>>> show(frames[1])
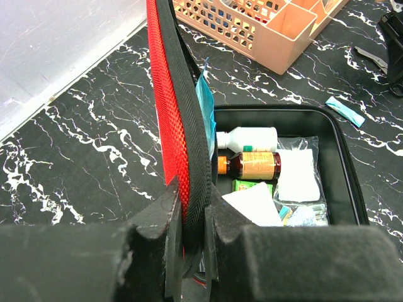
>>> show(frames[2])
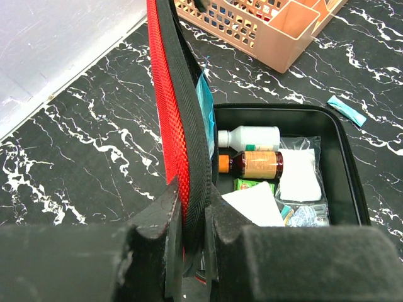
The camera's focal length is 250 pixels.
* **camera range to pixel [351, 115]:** 45.4 cm.
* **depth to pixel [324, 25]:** 53.9 cm.
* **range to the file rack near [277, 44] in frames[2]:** 45.6 cm.
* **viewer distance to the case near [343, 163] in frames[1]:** 33.7 cm.
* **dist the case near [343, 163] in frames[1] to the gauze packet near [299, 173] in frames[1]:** 6.8 cm.
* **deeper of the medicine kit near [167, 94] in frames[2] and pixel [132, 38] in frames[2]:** Pixel [132, 38] in frames[2].
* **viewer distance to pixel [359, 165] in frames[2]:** 42.4 cm.
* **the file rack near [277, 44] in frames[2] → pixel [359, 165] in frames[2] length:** 26.2 cm.
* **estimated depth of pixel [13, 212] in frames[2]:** 42.0 cm.
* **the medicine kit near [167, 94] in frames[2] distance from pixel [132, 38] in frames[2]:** 53.5 cm.
